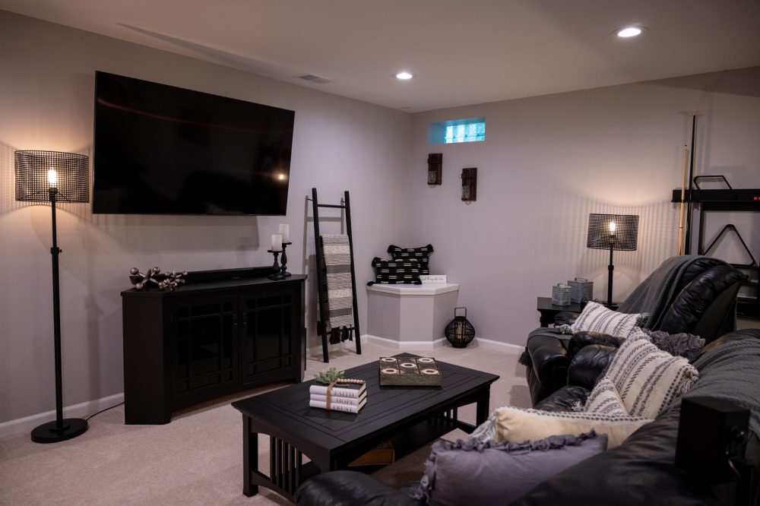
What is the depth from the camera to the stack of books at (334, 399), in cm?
237.5
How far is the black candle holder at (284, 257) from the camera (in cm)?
426.2
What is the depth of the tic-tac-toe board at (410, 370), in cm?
273.2
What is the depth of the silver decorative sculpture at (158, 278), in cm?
338.5
